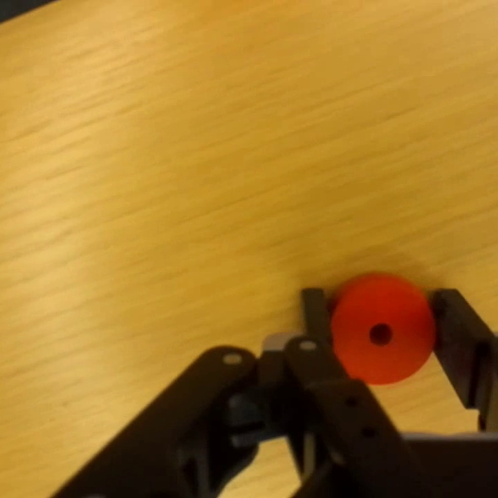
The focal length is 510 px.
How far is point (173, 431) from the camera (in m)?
0.09
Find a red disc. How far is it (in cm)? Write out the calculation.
Pixel: (381, 317)
Endpoints: (383, 274), (383, 383)
Size in the image = 383 − 274 = 109 px
Actual size ≈ 3.5 cm
Depth = focal length × actual size / size in the image = 510 × 3.5 / 109 = 16.4 cm
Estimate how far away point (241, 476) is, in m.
0.18
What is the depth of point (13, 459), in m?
0.18
